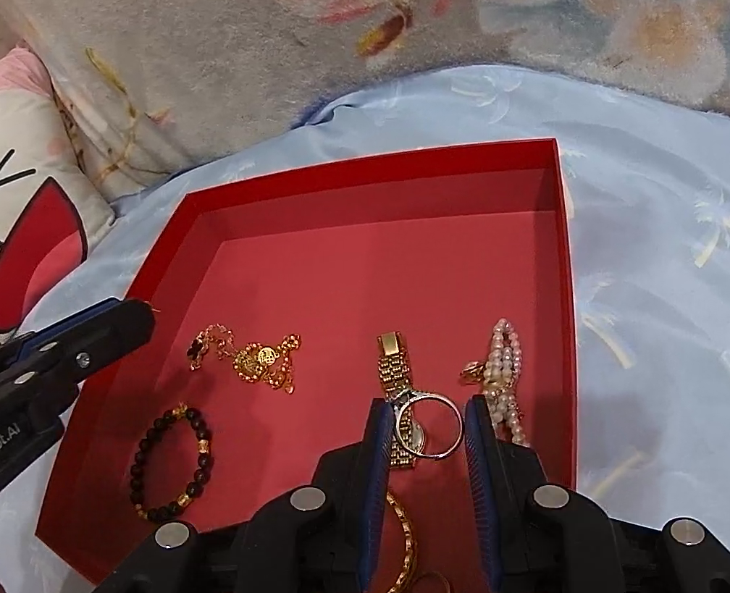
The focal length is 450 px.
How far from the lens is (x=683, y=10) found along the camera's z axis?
6.87 inches

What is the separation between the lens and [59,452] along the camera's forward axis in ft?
0.625

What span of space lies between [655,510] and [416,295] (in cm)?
15.5

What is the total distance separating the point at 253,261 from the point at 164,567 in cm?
25.3

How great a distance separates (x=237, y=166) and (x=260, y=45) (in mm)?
113

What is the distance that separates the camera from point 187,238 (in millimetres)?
295

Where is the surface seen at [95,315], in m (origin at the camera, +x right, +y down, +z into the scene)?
(-0.102, 0.006, 0.146)

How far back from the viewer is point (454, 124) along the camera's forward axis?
0.911ft

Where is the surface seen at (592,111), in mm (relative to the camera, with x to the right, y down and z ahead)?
(133, -114, 229)

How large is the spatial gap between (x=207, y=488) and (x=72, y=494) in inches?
3.33

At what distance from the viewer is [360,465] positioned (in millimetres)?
89

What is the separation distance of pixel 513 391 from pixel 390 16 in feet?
0.826

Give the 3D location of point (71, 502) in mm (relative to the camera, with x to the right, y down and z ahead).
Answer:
(-167, 110, 190)

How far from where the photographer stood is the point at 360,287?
248 mm

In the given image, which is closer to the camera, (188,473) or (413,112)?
(188,473)

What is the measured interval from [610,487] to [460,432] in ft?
0.221

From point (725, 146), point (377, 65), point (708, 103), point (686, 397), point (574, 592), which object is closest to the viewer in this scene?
point (574, 592)

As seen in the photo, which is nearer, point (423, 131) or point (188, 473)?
point (188, 473)

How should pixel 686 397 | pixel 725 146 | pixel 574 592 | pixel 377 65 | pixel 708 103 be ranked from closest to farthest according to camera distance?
pixel 574 592 < pixel 686 397 < pixel 725 146 < pixel 708 103 < pixel 377 65

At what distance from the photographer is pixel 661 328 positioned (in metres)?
0.176

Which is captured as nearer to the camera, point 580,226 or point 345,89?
point 580,226

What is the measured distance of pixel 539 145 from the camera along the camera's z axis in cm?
20.0

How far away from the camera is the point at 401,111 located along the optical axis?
0.978 feet
